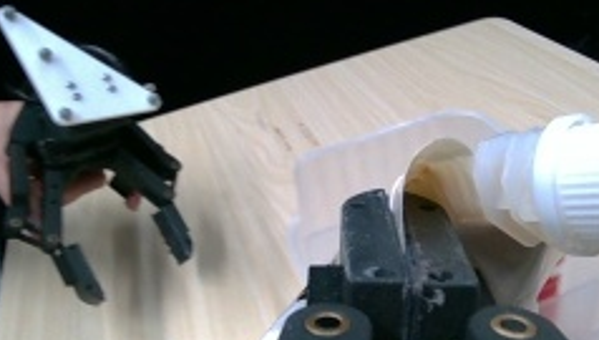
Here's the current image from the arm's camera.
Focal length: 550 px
### Is the spot at pixel (39, 177) or the spot at pixel (320, 124) the nearer one? Reply in plain English.
That's the spot at pixel (39, 177).

### Please report the distance between the lens and the spot at pixel (184, 177). I need it in millimetres. Reply in plain English.
I'd say 524 mm.

### How distant is the spot at pixel (26, 107) from the spot at pixel (313, 172) in millimetres? Reply in plain English.
Roughly 183 mm.

### Is the distance from the camera to the spot at pixel (270, 157) smaller than the distance from the camera to the spot at pixel (313, 172)?
no

